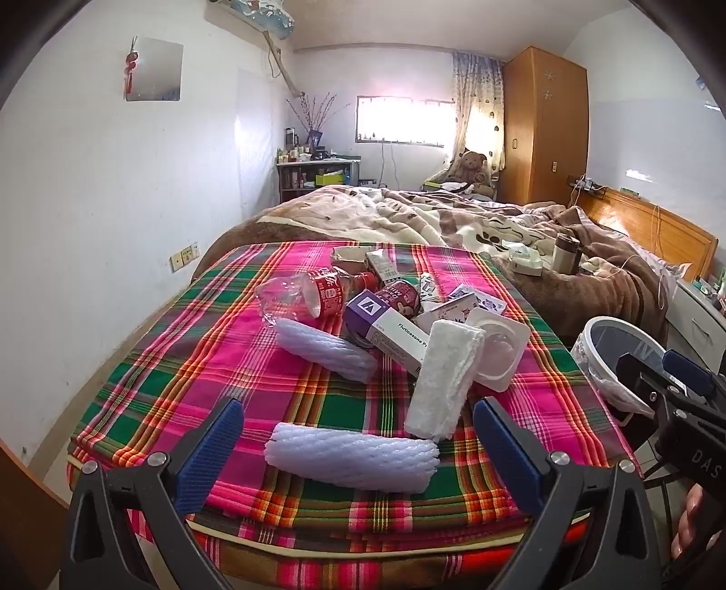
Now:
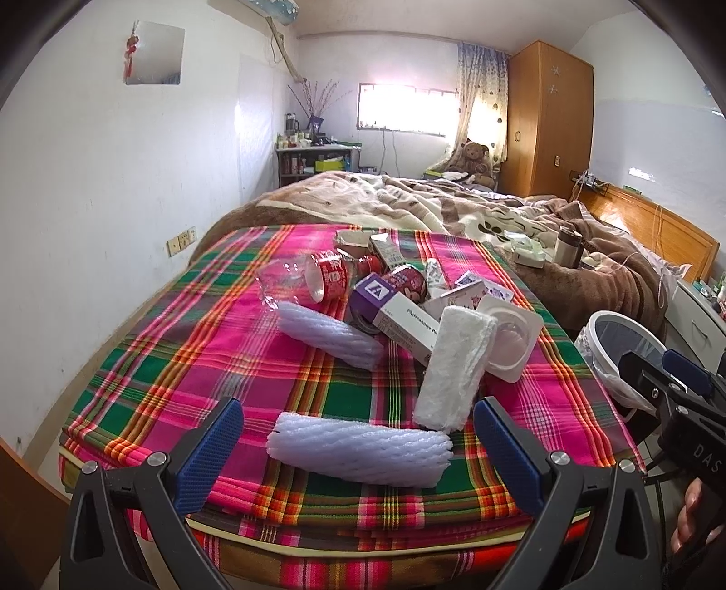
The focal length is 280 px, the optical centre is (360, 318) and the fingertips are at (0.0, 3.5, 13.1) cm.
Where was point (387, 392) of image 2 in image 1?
[380, 403]
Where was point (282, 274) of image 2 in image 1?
[281, 291]
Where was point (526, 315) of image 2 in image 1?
[514, 326]
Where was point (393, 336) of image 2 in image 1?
[385, 350]
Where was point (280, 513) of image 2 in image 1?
[277, 517]
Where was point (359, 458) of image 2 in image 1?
[350, 465]
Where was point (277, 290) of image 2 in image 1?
[276, 306]
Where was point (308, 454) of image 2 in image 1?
[303, 461]
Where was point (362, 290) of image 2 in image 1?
[354, 306]
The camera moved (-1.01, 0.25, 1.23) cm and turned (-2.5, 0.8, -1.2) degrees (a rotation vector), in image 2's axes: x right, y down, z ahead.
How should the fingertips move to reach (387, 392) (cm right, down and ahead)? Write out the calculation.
Match in image 1: (380, 403)
Lens distortion: small
Corrected for the turn = (380, 403) rotated by (2.5, -0.8, 1.2) degrees = (374, 390)
Parallax in x = 374 - 387 = -13 px
Pixels from centre = 374 - 360 = 14 px
Depth = (focal length * move right - pixels from centre * move ahead) / parallax = (280 * (-1.01) - 14 * 1.23) / (-13) = (-282.8 - 17.22) / (-13) = -300.02 / (-13) = 23.1 cm
Right of the camera = (x - centre x) * depth / focal length = (387 - 360) * 23.1 / 280 = 2.2 cm
Down from the camera = (y - centre y) * depth / focal length = (392 - 318) * 23.1 / 280 = 6.1 cm
From the fingertips = (right, down, depth) - fingertips = (2.2, 6.1, 23.1) - (0.0, 3.5, 13.1) = (2.2, 2.6, 10.0) cm
Between the fingers? no
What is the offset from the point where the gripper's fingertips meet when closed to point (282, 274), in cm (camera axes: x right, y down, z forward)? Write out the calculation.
Match in image 1: (281, 291)
Lens distortion: small
Corrected for the turn = (281, 291) rotated by (2.5, -0.8, 1.2) degrees = (277, 277)
Parallax in x = 277 - 282 = -5 px, too small to triangulate
Depth ≈ 30.5 cm
Right of the camera ≈ -8.8 cm
Down from the camera ≈ -5.0 cm
From the fingertips = (right, down, depth) - fingertips = (-8.8, -5.0, 30.5) - (0.0, 3.5, 13.1) = (-8.8, -8.5, 17.4) cm
Between the fingers? no
